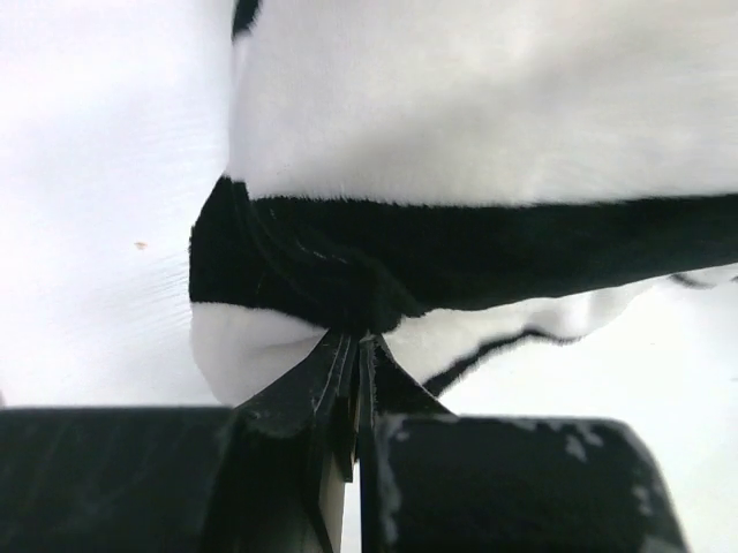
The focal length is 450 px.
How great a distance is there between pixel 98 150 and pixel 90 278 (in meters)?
0.064

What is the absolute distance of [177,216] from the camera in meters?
0.231

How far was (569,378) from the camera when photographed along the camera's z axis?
27.6 centimetres

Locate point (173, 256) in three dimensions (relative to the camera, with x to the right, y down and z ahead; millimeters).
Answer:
(-103, -13, 231)

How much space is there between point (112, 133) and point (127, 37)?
4.9 centimetres

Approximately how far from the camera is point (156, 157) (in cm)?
22.8

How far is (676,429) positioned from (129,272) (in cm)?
34.4

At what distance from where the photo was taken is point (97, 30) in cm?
22.2

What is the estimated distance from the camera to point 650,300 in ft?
0.934

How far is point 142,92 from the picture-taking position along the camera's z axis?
226 millimetres

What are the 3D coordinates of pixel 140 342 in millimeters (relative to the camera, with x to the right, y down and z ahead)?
(-120, 32, 230)

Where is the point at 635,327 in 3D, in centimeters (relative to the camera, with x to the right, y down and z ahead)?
(16.6, 3.0, 28.3)

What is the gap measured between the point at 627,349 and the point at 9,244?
1.148 feet

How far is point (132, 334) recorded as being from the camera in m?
0.229

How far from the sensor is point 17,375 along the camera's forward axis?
8.69 inches

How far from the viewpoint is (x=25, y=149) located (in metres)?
0.218

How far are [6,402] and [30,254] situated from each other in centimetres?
7.5

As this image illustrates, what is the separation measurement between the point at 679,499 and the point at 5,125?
44.6 cm
